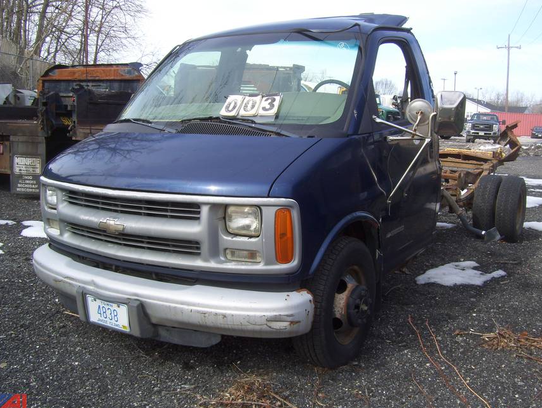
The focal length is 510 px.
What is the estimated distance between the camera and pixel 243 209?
7.91ft

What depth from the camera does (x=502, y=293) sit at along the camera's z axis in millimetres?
4197

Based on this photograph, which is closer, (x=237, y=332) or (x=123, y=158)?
(x=237, y=332)

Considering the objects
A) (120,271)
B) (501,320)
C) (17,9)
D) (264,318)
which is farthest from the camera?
(17,9)

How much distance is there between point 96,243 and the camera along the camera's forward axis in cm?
282

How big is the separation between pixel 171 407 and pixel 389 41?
2.74 meters

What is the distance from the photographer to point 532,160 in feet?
67.2

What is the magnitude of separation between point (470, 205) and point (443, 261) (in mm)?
1910

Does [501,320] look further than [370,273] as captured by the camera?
Yes

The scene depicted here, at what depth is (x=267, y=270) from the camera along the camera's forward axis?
2.40 m

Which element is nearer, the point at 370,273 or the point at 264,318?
the point at 264,318

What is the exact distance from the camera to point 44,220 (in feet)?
10.5

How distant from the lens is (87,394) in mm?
2690

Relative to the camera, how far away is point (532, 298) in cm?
408

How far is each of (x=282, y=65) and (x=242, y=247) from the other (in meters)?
1.53

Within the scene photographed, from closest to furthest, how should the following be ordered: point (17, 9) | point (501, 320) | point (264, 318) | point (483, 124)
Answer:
point (264, 318) → point (501, 320) → point (17, 9) → point (483, 124)

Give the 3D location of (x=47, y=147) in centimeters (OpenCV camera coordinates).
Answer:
(-330, -83, 754)

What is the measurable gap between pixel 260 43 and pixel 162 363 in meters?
2.22

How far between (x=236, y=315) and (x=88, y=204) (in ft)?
3.52

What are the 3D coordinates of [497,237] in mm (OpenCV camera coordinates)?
(2475, 367, 5542)

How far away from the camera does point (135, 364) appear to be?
3.00 meters

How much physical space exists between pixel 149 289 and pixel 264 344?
3.27 feet

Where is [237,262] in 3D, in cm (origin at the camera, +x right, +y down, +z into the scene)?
(-16, 28, 245)
